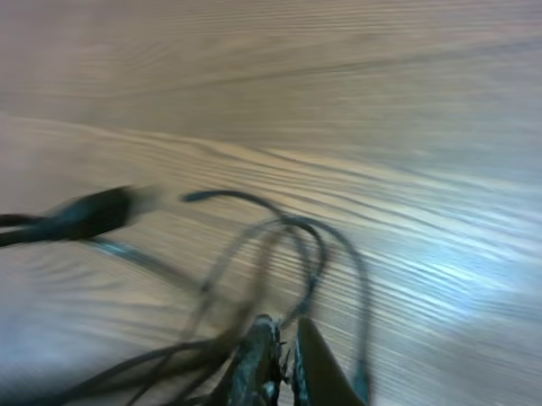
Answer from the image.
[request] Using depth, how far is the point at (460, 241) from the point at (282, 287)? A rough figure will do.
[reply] 14 centimeters
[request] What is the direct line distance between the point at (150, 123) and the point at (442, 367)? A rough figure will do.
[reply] 38 centimeters
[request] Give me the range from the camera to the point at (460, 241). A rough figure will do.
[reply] 25 centimeters
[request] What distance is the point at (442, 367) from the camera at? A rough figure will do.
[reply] 23 centimeters
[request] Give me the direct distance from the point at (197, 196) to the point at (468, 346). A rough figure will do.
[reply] 26 centimeters
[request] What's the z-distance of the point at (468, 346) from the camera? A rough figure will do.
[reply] 23 centimeters
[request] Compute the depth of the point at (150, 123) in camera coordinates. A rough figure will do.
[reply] 43 centimeters
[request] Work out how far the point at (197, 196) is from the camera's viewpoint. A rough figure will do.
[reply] 37 centimeters
